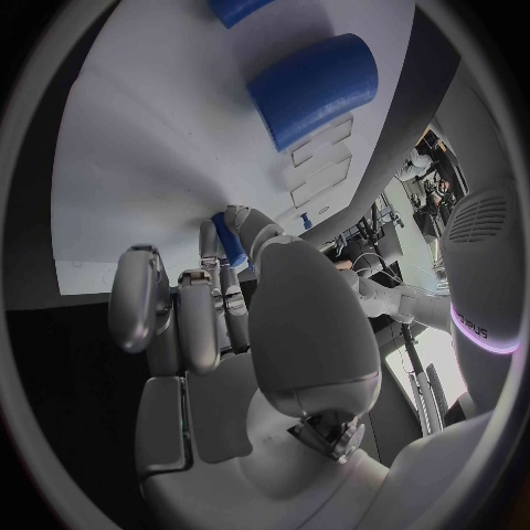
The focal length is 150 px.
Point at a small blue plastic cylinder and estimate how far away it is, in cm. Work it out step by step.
Pixel: (231, 243)
Edge pixels: (217, 215), (239, 263)
Size in pixels = sqrt((239 - 217)^2 + (263 - 215)^2) = 53 px
Real size ≈ 4.0 cm
Depth = focal length * real size / size in pixels = 150 * 4.0 / 53 = 11.3 cm
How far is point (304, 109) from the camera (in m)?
0.048
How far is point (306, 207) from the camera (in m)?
0.205
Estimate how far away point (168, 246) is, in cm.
13.6
